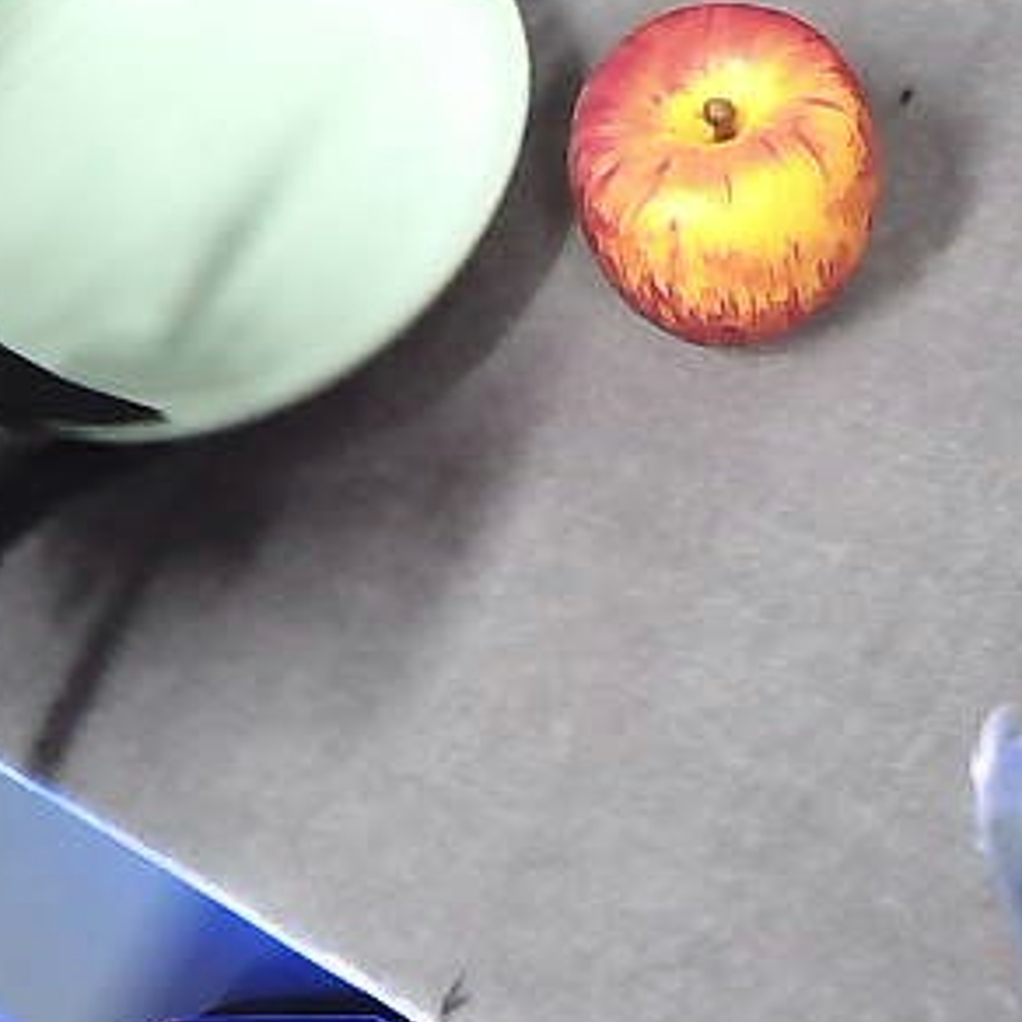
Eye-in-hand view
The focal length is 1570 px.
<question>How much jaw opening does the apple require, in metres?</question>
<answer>0.068 m</answer>
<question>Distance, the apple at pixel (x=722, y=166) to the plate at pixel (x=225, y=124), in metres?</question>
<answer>0.185 m</answer>
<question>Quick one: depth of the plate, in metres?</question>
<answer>0.471 m</answer>
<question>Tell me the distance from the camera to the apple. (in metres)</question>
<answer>0.340 m</answer>
